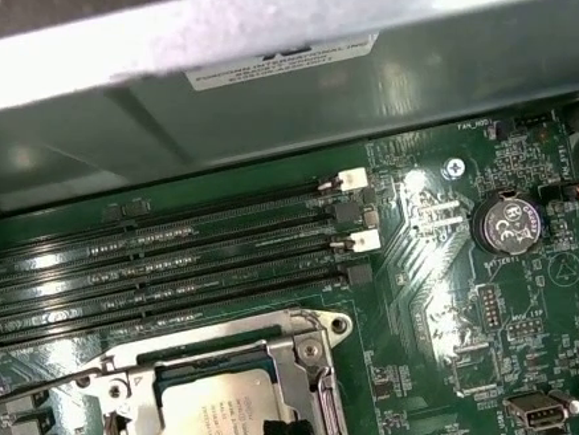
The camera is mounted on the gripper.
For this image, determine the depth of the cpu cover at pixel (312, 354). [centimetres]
approximately 18.2 centimetres
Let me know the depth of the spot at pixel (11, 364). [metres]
approximately 0.180 metres
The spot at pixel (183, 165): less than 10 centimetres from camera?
no
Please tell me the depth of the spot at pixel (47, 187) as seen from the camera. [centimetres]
approximately 17.5 centimetres
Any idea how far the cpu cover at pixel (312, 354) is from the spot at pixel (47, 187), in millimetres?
approximately 108 millimetres
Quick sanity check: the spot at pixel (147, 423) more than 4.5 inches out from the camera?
yes
